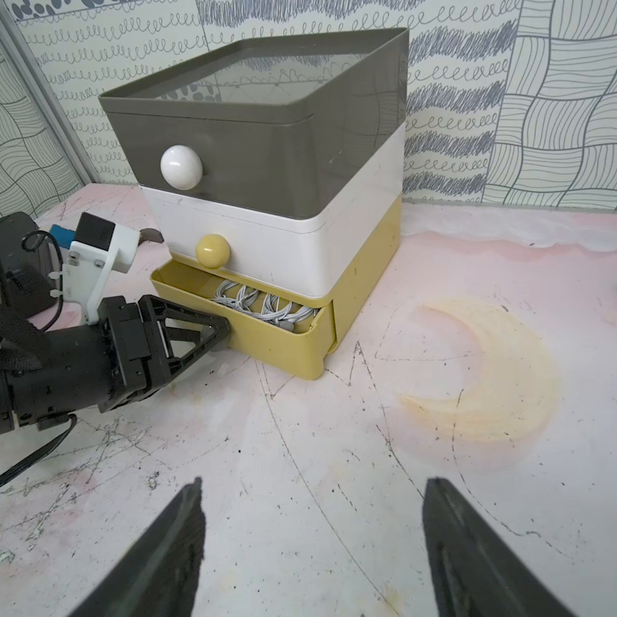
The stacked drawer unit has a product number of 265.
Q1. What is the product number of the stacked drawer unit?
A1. The stacked drawer unit's product number is 265.

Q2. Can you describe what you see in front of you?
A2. A stacked drawer unit in grey, white and yellow sits on a pale, scuffed surface, with its lowest drawer partly open and white cables inside. A black robotic gripper reaches in from the left beside the open drawer. Behind them are panels with hand-drawn style patterns, and a faded yellow crescent is printed on the surface.

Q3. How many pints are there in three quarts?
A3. Six pints

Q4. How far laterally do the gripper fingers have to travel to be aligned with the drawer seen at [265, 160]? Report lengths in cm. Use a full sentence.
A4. I need to move sideways to line up with the drawer seen at [265, 160], and the move is 3.2 centimeters left.

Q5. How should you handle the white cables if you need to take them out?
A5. Grip the bundled cables gently and lift them slowly so they don't snag on the drawer's edges.

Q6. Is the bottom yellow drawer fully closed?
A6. No, the bottom yellow drawer is pulled partly open.

